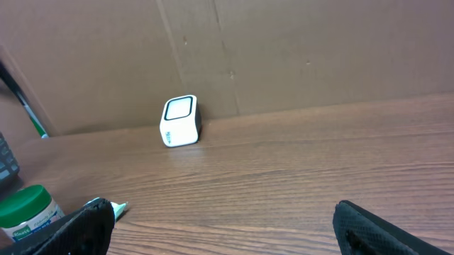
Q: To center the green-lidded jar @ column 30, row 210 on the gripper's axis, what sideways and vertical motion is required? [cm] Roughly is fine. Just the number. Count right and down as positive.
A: [-28, 18]
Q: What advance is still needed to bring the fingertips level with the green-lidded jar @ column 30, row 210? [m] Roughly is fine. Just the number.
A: 0.18
